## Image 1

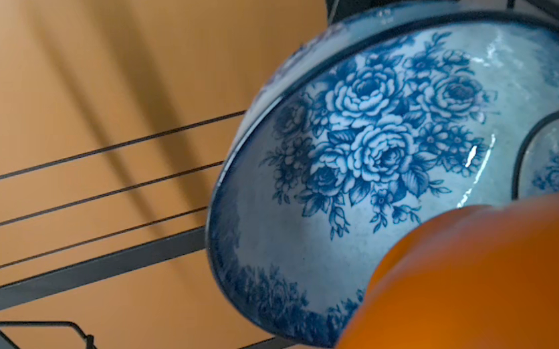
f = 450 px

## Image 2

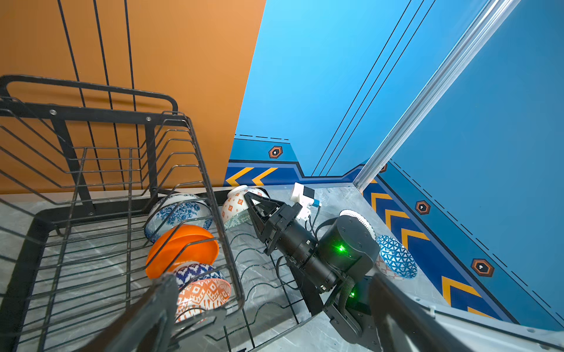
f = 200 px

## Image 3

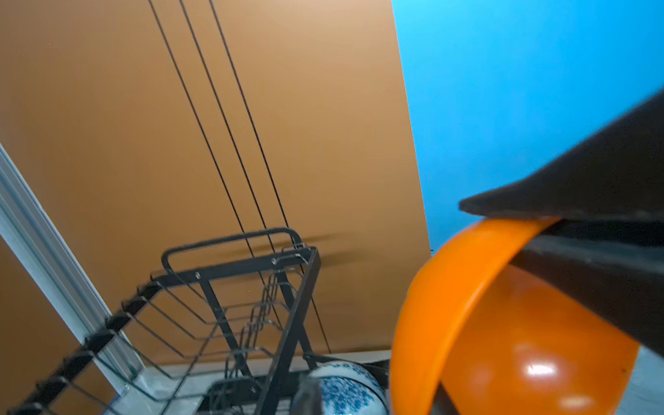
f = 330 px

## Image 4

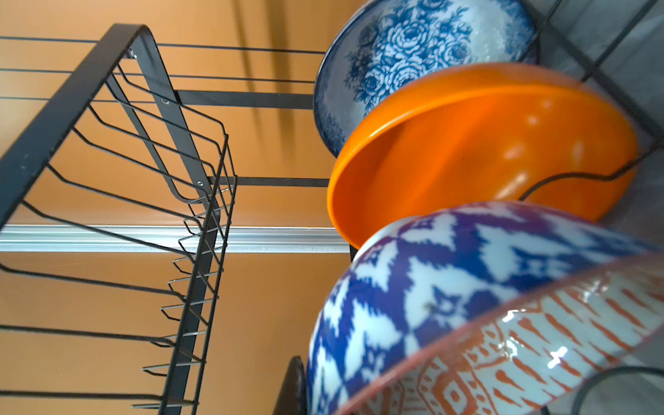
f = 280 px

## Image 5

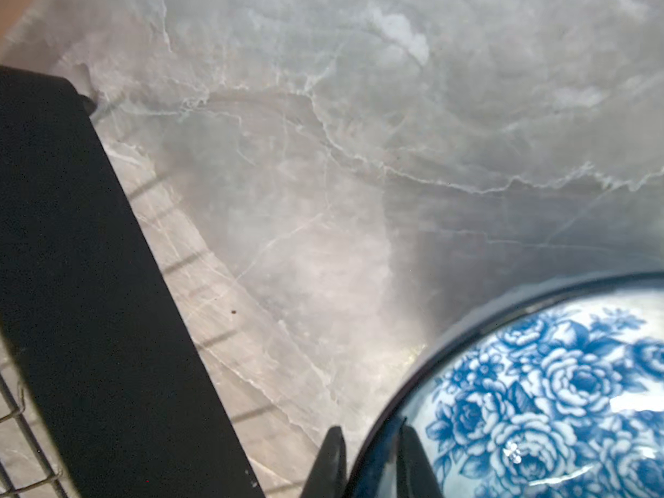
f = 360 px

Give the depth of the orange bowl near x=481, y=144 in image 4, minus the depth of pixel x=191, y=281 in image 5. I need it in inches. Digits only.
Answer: -1.5
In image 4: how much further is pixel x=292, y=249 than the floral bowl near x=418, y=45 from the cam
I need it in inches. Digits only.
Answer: 18.4
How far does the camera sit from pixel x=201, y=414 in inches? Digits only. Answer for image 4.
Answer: 18.7
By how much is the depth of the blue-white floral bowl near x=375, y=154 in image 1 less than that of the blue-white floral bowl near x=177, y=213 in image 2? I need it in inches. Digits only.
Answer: 7.0
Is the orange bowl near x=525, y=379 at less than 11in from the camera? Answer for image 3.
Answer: yes
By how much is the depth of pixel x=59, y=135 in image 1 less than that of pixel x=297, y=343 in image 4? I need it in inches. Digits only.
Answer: 10.7
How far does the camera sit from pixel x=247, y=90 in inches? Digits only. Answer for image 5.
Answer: 5.6
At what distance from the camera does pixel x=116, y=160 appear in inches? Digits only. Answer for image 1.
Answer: 12.0
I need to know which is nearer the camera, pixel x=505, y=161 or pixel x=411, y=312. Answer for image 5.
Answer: pixel x=505, y=161
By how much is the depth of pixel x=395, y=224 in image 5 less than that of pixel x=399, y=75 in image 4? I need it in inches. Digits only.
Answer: 2.6
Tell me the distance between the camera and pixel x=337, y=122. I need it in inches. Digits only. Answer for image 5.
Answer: 5.2
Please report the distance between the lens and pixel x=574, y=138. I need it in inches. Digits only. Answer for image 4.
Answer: 4.2
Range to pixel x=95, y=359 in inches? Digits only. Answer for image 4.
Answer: 19.3
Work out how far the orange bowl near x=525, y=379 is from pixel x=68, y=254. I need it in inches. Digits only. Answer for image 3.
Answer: 28.2
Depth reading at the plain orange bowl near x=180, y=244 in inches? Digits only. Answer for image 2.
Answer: 12.2
